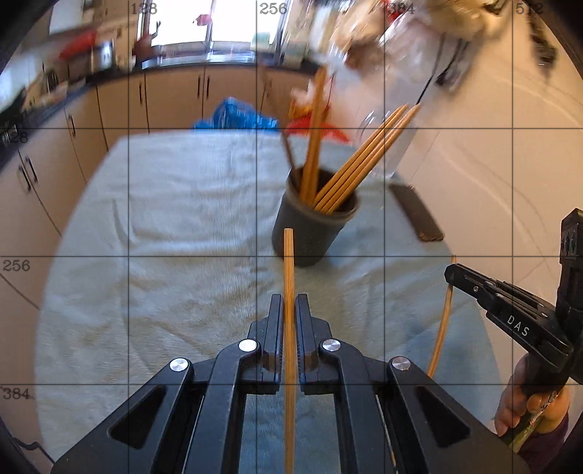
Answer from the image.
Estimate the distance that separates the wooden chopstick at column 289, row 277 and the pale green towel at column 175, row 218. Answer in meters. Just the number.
0.22
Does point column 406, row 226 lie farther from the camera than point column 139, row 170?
yep
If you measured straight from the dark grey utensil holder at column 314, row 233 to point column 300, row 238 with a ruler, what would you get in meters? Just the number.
0.02
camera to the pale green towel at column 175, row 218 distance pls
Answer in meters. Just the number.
0.28
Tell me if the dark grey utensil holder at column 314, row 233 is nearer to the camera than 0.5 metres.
yep
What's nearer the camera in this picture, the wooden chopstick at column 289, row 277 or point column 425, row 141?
wooden chopstick at column 289, row 277
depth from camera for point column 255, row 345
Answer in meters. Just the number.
0.08
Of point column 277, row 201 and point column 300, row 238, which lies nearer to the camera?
point column 300, row 238
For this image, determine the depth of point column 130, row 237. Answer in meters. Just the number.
0.25
